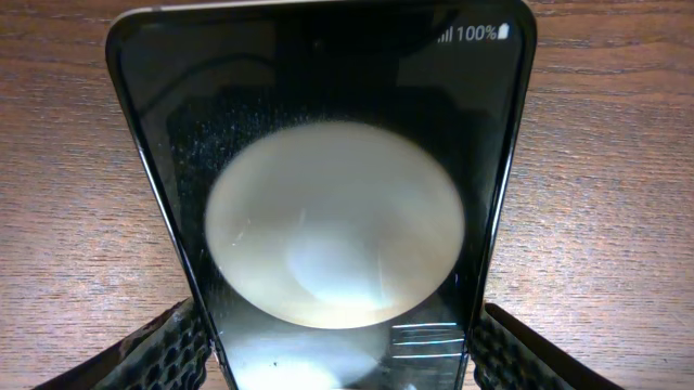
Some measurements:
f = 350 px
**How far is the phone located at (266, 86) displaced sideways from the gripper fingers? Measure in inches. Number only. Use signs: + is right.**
-0.5

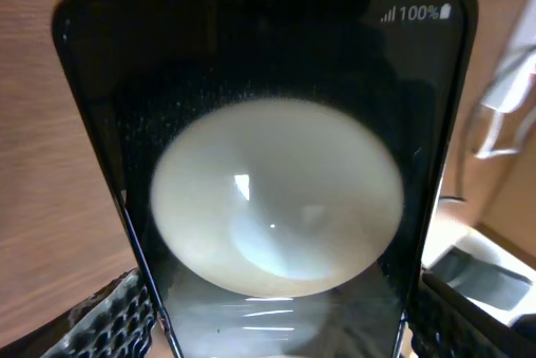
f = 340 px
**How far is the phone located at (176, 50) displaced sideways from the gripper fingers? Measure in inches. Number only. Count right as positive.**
-0.7

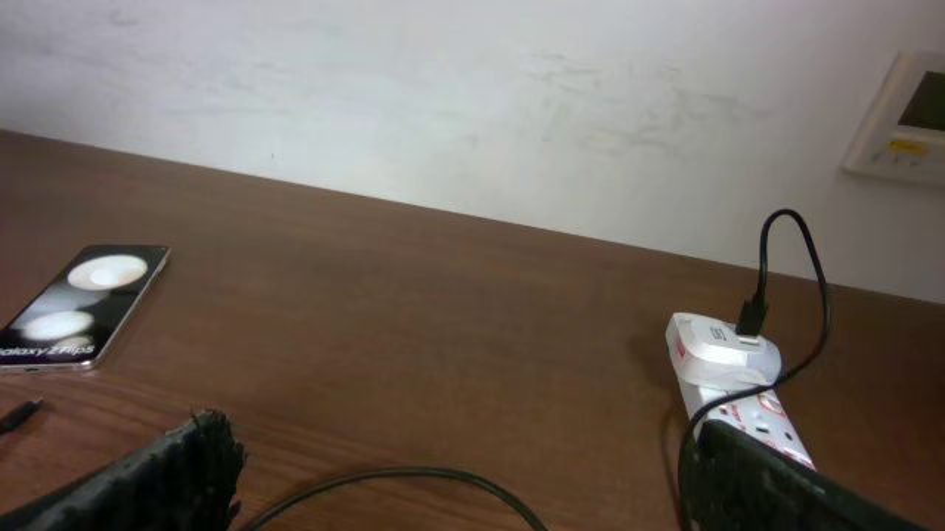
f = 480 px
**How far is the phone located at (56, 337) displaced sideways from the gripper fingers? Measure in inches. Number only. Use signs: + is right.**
-11.4

